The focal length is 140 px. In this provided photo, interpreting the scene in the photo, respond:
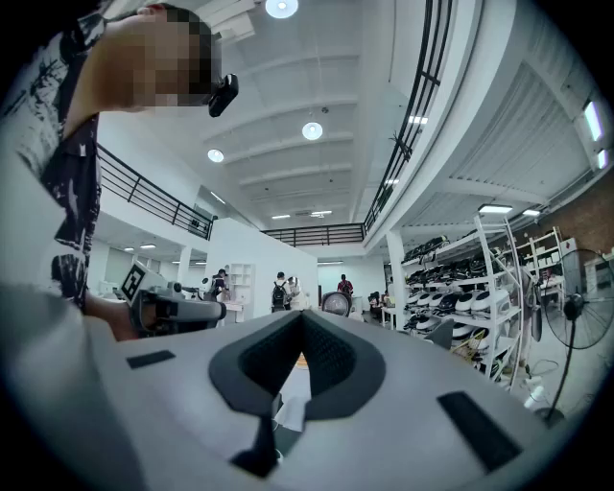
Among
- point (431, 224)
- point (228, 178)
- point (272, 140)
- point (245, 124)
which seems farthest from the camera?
point (228, 178)

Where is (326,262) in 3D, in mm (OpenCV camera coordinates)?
(1001, 993, 6768)

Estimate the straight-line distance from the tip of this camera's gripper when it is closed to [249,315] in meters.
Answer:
4.52

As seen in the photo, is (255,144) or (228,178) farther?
(228,178)

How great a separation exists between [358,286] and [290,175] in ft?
20.18

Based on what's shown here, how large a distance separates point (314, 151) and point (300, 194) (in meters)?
2.77

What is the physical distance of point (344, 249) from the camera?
224.01 inches

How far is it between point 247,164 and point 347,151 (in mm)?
4538

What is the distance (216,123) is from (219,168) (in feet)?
7.57

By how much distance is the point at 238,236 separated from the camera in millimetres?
4841

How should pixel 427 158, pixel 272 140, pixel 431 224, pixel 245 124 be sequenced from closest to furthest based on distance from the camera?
pixel 427 158, pixel 431 224, pixel 245 124, pixel 272 140

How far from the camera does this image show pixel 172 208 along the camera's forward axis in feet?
12.30

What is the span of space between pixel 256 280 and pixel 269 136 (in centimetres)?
524.5

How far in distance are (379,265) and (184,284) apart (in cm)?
794.2

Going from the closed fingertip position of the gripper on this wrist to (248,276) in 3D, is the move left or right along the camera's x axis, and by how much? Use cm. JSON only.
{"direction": "left", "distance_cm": 172.9}

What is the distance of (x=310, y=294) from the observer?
3883 millimetres

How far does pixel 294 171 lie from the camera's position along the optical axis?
6480mm

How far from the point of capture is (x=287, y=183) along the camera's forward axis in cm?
718.3

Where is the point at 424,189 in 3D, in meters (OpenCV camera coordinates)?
(1.638, -0.717, 1.598)

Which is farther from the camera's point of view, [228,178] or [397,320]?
[228,178]

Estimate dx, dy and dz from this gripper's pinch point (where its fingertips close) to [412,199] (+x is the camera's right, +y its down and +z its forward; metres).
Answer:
(1.710, -0.717, 1.856)

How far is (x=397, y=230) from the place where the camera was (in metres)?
3.02

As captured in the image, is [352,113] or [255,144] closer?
[352,113]

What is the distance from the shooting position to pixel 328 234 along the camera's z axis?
6097 millimetres

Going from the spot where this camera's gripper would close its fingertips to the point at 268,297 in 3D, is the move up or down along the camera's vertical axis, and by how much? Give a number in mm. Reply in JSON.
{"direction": "down", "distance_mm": 1609}

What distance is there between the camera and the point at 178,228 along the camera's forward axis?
3.69 metres

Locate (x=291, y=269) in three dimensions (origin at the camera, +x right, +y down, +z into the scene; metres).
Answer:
(-0.424, 0.842, 4.191)
